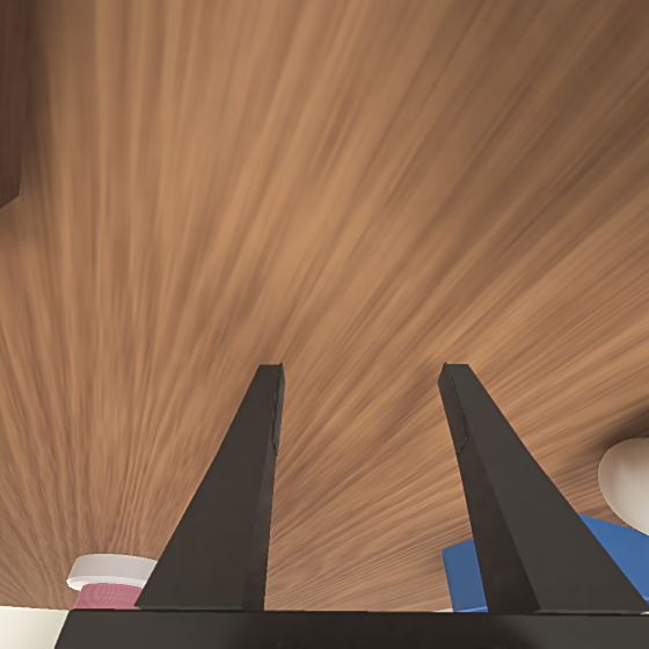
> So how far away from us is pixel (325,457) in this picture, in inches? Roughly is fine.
7 inches
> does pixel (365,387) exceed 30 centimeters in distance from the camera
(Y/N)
N
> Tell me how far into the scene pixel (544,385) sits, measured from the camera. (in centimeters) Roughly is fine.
14 centimeters
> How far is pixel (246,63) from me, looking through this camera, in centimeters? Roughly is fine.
7 centimeters
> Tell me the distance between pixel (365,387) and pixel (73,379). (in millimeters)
116 millimeters
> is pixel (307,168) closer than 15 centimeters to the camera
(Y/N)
Y
